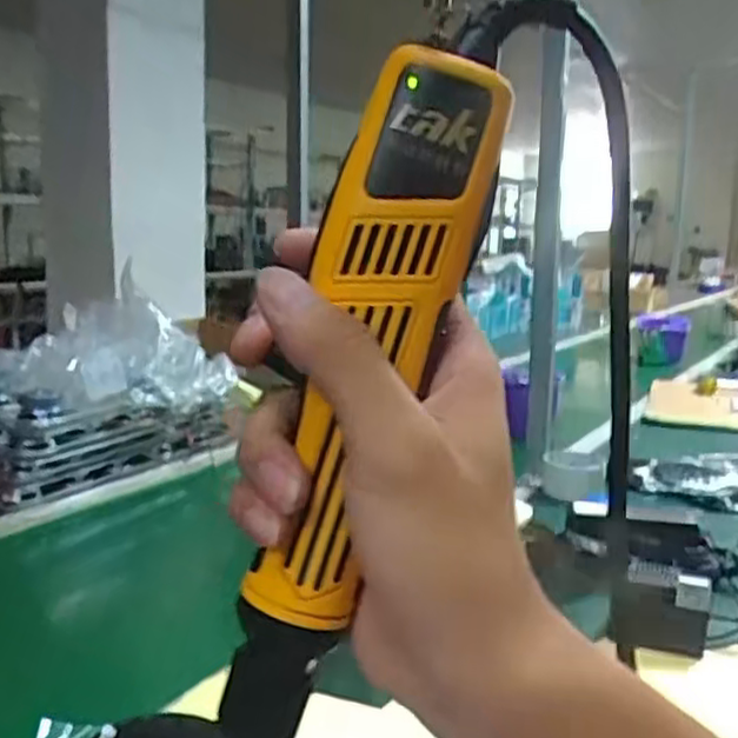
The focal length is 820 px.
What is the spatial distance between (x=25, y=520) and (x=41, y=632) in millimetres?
165

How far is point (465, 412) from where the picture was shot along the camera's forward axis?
23.2 centimetres

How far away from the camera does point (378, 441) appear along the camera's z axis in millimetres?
203

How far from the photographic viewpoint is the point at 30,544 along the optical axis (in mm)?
1017

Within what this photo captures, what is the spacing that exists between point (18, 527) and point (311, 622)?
878mm

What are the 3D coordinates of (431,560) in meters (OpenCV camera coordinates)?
(0.016, 0.049, 0.207)

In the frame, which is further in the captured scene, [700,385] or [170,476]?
[700,385]

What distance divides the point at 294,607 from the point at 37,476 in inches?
34.39

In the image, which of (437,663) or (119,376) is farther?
(119,376)

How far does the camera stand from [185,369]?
120.4cm

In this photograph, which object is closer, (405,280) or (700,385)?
(405,280)

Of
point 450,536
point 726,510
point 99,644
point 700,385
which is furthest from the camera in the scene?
point 700,385

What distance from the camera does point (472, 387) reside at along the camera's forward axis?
0.236 metres

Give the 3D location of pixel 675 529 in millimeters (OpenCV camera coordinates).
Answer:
(315, 165, 842)

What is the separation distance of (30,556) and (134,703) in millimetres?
335

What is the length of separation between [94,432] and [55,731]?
0.624 m

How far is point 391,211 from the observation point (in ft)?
0.734

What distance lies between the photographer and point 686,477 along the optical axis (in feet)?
3.730

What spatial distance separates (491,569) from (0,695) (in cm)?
98.7

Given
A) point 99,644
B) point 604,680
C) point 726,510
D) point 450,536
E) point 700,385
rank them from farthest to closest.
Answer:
point 700,385, point 99,644, point 726,510, point 604,680, point 450,536

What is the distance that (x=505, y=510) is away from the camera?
224 millimetres

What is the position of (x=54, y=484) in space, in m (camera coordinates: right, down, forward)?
(-0.402, 0.148, 1.038)

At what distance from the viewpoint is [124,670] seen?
1194mm
